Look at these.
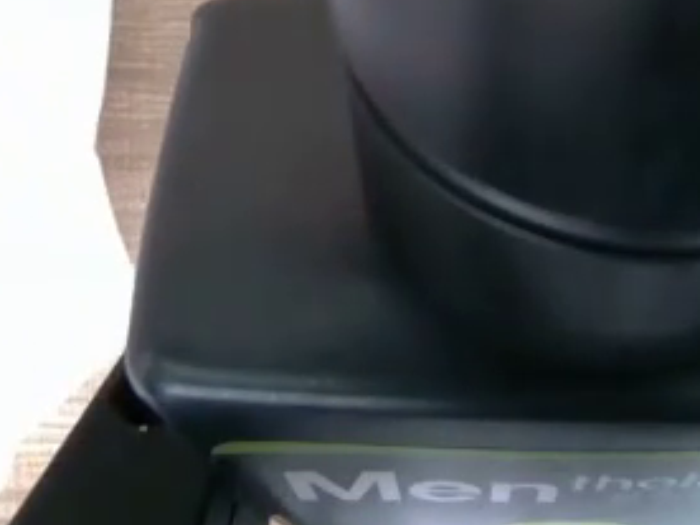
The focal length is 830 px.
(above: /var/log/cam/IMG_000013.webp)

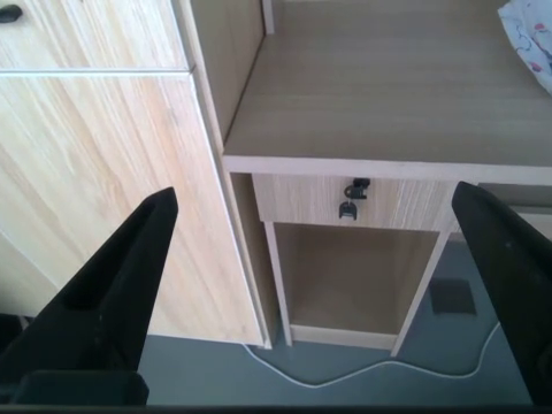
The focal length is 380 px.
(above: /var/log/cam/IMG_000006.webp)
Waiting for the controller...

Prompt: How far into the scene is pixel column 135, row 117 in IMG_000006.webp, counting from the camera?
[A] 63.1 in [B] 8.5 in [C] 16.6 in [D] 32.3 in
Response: C

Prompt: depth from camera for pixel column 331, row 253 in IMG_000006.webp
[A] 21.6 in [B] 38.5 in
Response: B

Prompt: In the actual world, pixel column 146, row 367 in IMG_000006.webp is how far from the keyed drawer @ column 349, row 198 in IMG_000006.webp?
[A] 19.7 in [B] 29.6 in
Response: B

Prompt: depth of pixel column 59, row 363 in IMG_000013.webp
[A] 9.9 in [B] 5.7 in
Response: A

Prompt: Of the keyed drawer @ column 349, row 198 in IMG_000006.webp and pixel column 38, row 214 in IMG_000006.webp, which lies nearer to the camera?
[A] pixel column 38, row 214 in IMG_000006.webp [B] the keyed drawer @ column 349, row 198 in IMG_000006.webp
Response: B

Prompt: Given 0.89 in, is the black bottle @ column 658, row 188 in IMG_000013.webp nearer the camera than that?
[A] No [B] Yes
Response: A

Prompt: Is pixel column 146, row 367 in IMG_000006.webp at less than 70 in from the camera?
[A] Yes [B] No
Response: A

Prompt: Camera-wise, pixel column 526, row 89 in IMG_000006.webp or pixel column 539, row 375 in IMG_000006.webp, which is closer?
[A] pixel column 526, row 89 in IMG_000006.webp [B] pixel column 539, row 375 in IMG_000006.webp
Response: B

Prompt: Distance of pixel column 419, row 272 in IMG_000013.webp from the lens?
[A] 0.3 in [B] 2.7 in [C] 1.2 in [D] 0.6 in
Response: B

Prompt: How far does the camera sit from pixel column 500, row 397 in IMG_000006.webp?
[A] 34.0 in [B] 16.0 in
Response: A

